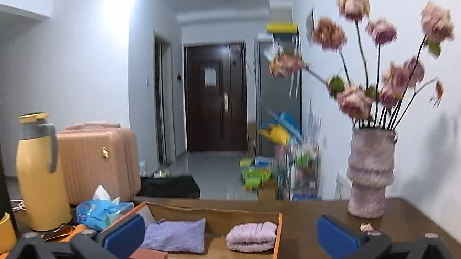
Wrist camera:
Two boxes are each made to snugly fit one item, the vase or the lilac towel at (250,236). Which box is made for the lilac towel at (250,236), the smaller box or the bigger box? -> the smaller box
Which one would leave more free room on a small plate if set down on it, the vase or the lilac towel at (250,236)? -> the lilac towel
Tapping the vase on its right edge sends it which way, away from the centre or toward the centre of the image? -> toward the centre
